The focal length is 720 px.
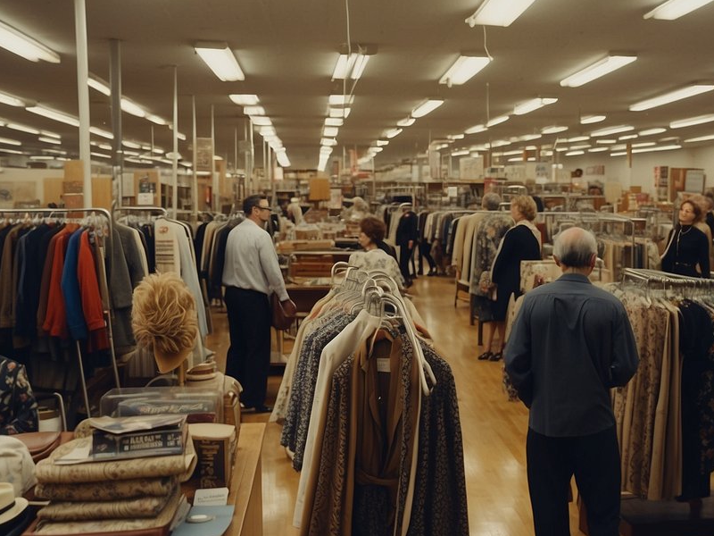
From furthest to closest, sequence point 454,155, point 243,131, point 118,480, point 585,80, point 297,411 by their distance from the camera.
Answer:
1. point 454,155
2. point 243,131
3. point 585,80
4. point 297,411
5. point 118,480

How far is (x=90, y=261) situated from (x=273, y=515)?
1906 millimetres

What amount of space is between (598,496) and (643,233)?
7399mm

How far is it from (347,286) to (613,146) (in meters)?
22.3

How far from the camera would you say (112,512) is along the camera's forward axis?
2.24 metres

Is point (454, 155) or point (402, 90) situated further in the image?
point (454, 155)

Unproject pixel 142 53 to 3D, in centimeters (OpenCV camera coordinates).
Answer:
(-269, -270, 948)

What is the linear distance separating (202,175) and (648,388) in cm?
1124

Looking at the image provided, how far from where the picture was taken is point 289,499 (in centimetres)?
445

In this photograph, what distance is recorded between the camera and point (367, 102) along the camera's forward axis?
45.9 ft

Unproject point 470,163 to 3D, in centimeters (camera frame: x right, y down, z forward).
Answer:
(219, -199, 1369)

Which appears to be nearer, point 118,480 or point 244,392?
point 118,480

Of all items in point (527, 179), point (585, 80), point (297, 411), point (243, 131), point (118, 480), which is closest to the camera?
point (118, 480)

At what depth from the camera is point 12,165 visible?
24.7 metres

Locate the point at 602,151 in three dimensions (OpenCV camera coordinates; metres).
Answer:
(9.69, -4.60, 27.70)

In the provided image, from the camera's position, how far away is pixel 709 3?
6.65 metres

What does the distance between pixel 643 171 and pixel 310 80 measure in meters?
22.3

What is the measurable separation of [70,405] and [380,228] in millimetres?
3117

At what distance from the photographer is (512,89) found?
1217 centimetres

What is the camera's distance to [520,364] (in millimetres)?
3039

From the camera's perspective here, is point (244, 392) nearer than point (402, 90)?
Yes

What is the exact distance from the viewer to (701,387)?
11.5 feet

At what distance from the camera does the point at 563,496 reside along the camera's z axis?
3.02 m
